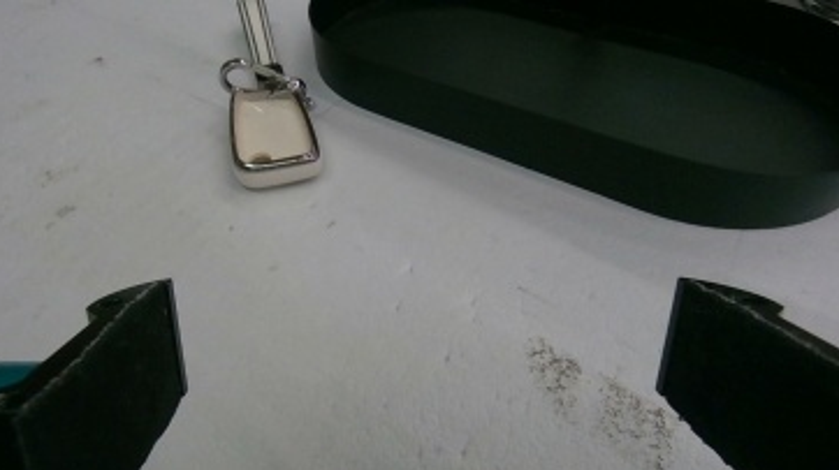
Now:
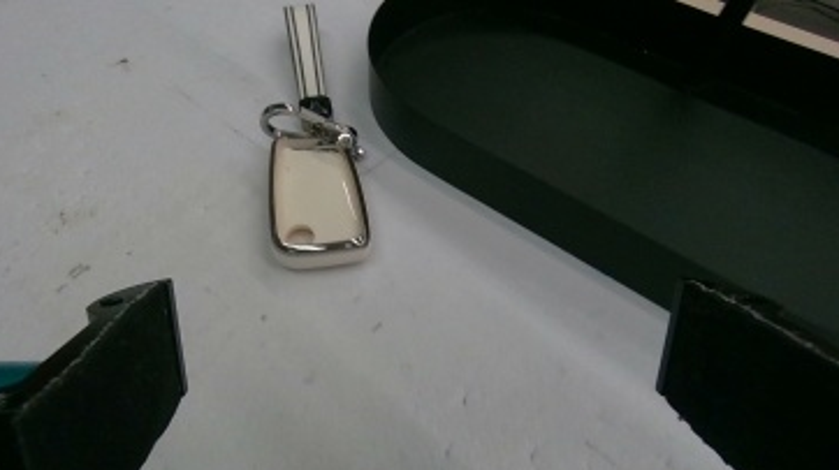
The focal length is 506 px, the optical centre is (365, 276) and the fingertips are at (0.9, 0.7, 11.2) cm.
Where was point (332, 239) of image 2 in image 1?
[287, 156]
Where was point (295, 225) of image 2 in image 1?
[255, 153]
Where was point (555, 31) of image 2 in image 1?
[474, 2]
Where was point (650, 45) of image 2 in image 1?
[555, 3]
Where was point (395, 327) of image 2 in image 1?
[347, 222]
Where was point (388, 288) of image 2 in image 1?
[339, 195]
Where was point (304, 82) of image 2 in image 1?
[257, 51]
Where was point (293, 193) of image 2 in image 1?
[250, 131]
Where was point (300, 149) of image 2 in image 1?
[255, 100]
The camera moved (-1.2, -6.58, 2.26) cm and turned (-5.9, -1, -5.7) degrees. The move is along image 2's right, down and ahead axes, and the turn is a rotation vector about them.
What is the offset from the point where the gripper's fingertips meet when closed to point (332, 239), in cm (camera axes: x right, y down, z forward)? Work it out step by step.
In image 1: (287, 156)
Lens distortion: small
Without the rotation = (287, 156) rotated by (5.9, 1, 5.7) degrees = (309, 93)
Shift in y = 93 - 239 = -146 px
Pixels from centre = 93 - 276 = -183 px
Depth = (focal length · move down - pixels from centre · move ahead) / shift = (506 · (-6.58) - (-183) · 2.26) / (-146) = (-3329.48 - (-413.58)) / (-146) = -2915.9 / (-146) = 20.0 cm
Right of the camera = (x - centre x) · depth / focal length = (332 - 365) · 20.0 / 506 = -1.3 cm
Down from the camera = (y - centre y) · depth / focal length = (239 - 276) · 20.0 / 506 = -1.5 cm
From the fingertips = (right, down, depth) - fingertips = (-1.3, -1.5, 20.0) - (0.9, 0.7, 11.2) = (-2.2, -2.2, 8.8) cm
Between the fingers? no
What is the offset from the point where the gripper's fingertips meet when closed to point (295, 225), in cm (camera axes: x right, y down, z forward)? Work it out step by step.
In image 1: (255, 153)
Lens distortion: small
Without the rotation = (255, 153) rotated by (5.9, 1, 5.7) degrees = (277, 86)
Shift in y = 86 - 225 = -139 px
Pixels from centre = 86 - 276 = -190 px
Depth = (focal length · move down - pixels from centre · move ahead) / shift = (506 · (-6.58) - (-190) · 2.26) / (-139) = (-3329.48 - (-429.4)) / (-139) = -2900.08 / (-139) = 20.9 cm
Right of the camera = (x - centre x) · depth / focal length = (295 - 365) · 20.9 / 506 = -2.9 cm
Down from the camera = (y - centre y) · depth / focal length = (225 - 276) · 20.9 / 506 = -2.1 cm
From the fingertips = (right, down, depth) - fingertips = (-2.9, -2.1, 20.9) - (0.9, 0.7, 11.2) = (-3.8, -2.8, 9.7) cm
Between the fingers? no
